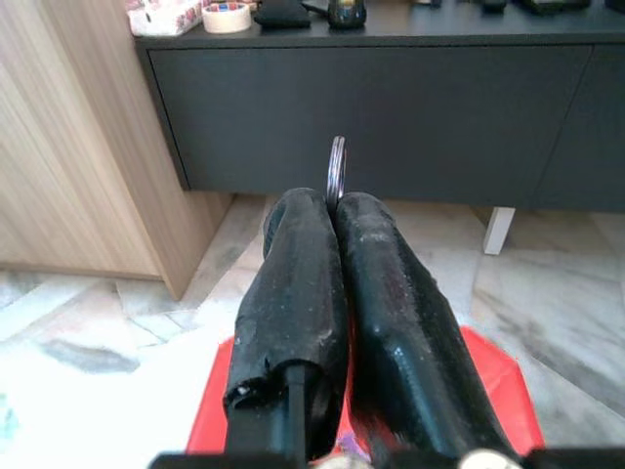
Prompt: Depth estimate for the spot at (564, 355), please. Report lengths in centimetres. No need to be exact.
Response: 78

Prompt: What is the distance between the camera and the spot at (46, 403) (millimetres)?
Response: 786

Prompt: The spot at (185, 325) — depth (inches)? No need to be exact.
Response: 35

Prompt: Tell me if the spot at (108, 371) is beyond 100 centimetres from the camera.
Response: no

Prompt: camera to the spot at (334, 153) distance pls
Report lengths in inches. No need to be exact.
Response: 4

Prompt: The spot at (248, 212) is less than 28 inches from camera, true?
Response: no

